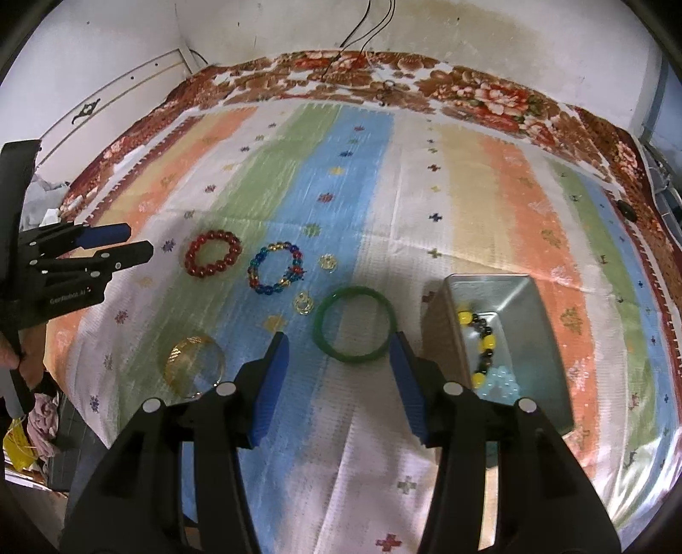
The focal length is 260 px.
Quick one: depth of point (427, 344)?
A) 149 mm B) 212 mm
Answer: B
which of point (132, 254) and point (219, 248) does the camera see from farther away
A) point (219, 248) B) point (132, 254)
Answer: A
Point (132, 254) is how far from point (427, 344)?
A) 585 mm B) 384 mm C) 252 mm
Answer: C
Which of these two is further from the camera: point (362, 231), point (478, 328)?
A) point (362, 231) B) point (478, 328)
Answer: A
Estimate how far point (191, 80) lies from point (219, 248) in the physical scene.
A) 417 mm B) 1651 mm C) 659 mm D) 1043 mm
Answer: D
farther from camera: point (137, 385) than point (191, 80)?
A) No B) Yes
Answer: A
